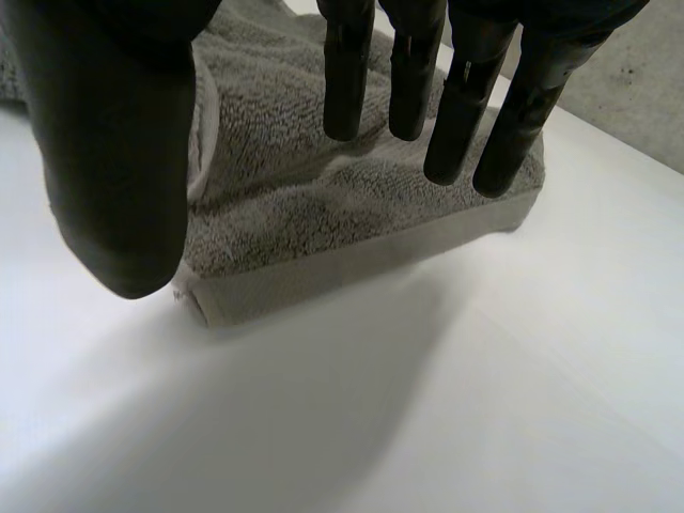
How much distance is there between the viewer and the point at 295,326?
15.6 centimetres

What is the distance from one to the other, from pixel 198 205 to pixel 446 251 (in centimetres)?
12.7

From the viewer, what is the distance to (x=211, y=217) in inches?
6.63

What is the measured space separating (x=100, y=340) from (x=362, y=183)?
0.452 feet

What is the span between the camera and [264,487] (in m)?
0.118

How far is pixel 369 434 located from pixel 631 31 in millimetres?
640

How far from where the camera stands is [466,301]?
195 mm

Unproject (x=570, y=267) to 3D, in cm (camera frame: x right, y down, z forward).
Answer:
(13.9, 0.9, 25.2)

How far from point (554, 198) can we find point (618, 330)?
13.6 centimetres

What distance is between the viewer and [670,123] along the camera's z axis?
1.795 feet

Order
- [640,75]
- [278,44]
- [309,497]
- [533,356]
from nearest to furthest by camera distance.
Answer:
[309,497]
[533,356]
[278,44]
[640,75]

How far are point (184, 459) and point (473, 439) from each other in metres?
0.095

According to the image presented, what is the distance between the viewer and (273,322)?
0.508ft

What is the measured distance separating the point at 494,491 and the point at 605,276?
181 millimetres

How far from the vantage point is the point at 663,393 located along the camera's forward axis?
194 mm

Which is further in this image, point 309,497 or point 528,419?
point 528,419

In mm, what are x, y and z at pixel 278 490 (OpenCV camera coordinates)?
(-17, 67, 119)

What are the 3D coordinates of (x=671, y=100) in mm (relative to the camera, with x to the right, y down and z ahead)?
(430, -196, 538)

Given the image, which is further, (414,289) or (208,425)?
(414,289)

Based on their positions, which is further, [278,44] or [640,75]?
[640,75]

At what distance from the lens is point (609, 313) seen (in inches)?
9.02

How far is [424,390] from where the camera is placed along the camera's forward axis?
6.05 inches

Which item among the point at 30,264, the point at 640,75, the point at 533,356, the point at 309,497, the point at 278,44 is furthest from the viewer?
the point at 640,75
